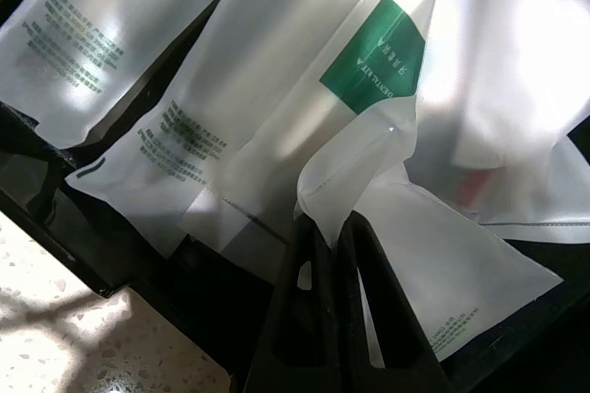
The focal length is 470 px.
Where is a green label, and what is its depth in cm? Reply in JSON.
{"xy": [372, 74], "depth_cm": 13.5}
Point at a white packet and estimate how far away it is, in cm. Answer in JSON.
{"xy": [88, 30], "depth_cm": 13.1}
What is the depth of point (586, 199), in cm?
13.8
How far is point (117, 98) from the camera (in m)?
0.143
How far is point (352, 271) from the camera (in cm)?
11.1
